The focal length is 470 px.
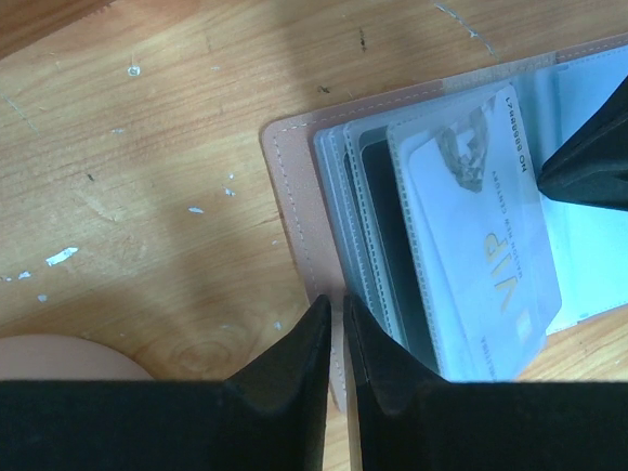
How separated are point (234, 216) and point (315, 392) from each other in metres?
0.06

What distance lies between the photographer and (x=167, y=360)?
0.15 meters

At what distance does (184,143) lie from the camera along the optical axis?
0.438 feet

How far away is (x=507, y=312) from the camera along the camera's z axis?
150 millimetres

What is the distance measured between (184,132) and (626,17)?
15.5cm

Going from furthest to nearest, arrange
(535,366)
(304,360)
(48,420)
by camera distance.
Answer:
(535,366)
(304,360)
(48,420)

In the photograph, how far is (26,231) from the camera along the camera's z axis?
0.424 feet

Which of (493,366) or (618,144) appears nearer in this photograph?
(618,144)

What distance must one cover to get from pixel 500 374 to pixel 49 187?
148mm

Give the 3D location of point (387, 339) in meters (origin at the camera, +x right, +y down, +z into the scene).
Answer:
(0.016, 0.023, 0.103)

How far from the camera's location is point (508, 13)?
0.484 ft

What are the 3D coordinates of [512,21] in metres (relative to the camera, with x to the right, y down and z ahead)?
(0.064, -0.069, 0.148)

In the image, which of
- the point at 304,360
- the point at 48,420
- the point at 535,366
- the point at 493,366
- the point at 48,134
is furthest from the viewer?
the point at 535,366

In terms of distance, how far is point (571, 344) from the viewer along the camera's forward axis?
186 millimetres

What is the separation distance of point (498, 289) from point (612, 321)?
0.08 m

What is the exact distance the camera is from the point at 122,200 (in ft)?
0.44

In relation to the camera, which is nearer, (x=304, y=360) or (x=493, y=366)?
(x=304, y=360)

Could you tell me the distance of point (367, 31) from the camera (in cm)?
13.9

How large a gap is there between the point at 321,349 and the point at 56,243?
3.11 inches

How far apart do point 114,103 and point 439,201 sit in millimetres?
93

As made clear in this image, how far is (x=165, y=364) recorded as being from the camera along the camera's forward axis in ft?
0.48

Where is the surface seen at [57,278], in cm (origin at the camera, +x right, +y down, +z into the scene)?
(-7.2, 1.2, 13.4)

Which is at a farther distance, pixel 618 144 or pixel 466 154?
pixel 466 154
